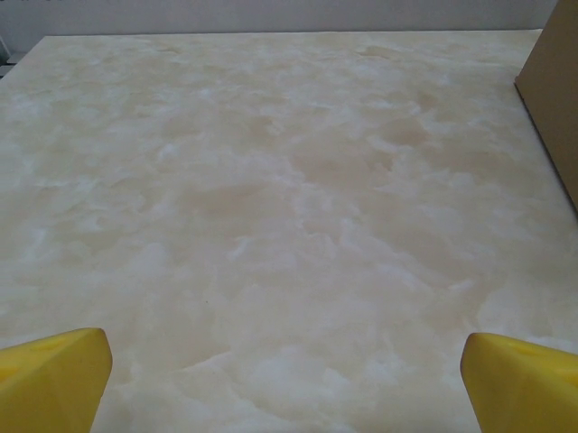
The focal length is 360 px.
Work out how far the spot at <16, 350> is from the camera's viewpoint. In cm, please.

7.7 centimetres

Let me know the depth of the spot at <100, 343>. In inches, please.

3.6 inches

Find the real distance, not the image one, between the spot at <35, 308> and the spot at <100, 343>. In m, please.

0.111 metres

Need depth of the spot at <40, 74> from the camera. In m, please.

0.336 metres

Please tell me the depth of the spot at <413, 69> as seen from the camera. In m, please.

0.342 metres

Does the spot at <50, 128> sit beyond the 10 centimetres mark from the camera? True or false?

True

